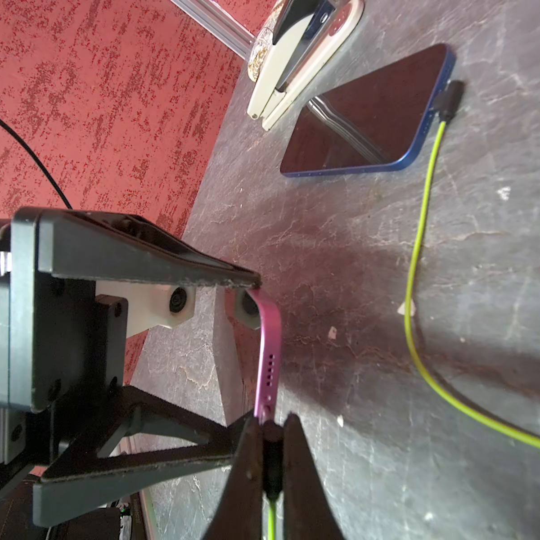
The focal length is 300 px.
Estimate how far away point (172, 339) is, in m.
0.438
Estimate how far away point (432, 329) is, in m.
0.132
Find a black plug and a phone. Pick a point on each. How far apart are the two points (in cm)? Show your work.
Black plug: pixel (447, 100), depth ≈ 15.8 cm
Phone: pixel (363, 126), depth ≈ 20.6 cm
Offset across the image ≈ 3.0 cm
Depth offset = 20.6 - 15.8 = 4.8 cm
Total distance = √(offset across the image² + depth offset²) = √(3.0² + 4.8²) = 5.7 cm
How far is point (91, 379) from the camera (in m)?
0.154
